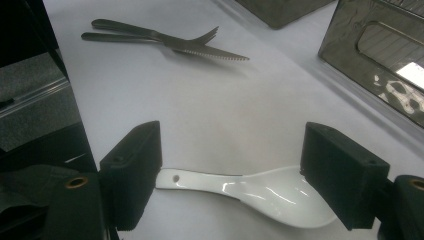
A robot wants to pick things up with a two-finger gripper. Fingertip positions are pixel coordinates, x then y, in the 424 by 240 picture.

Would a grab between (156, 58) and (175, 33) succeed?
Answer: Yes

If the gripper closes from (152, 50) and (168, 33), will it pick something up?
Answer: Yes

